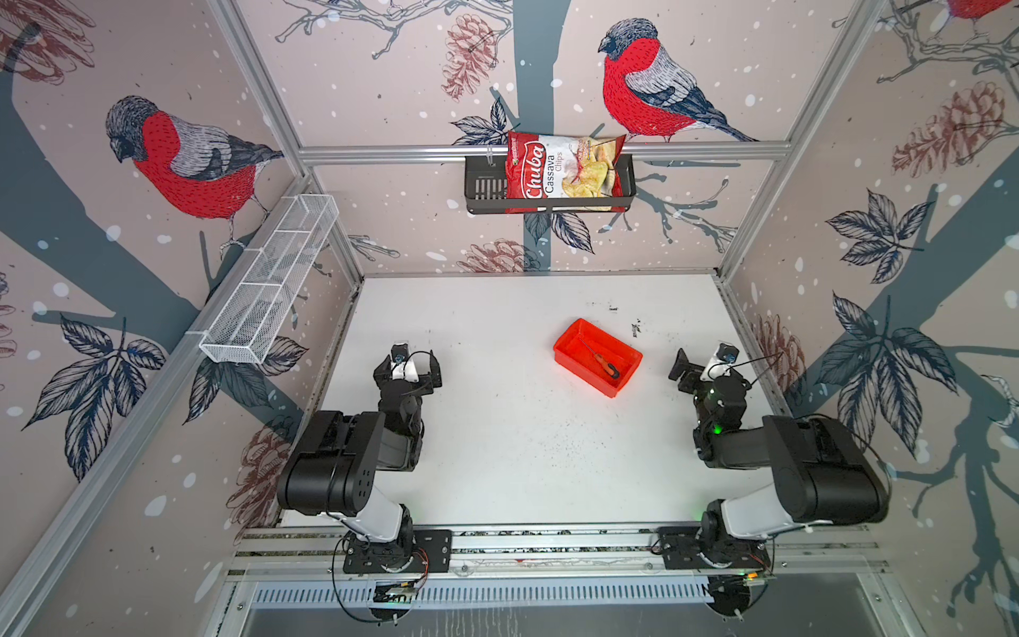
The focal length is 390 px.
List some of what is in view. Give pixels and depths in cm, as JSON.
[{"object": "aluminium base rail", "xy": [501, 553], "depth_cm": 75.9}]
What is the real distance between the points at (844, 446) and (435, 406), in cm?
77.2
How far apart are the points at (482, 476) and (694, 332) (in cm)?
68.4
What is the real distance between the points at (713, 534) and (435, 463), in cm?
57.1
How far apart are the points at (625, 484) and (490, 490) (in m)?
0.295
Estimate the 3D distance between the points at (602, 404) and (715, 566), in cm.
37.2
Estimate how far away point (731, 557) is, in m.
0.689
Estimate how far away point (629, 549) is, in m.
0.762
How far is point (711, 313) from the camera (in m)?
1.138
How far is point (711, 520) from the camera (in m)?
0.674
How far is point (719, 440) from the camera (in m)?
0.680
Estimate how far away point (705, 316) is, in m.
1.128
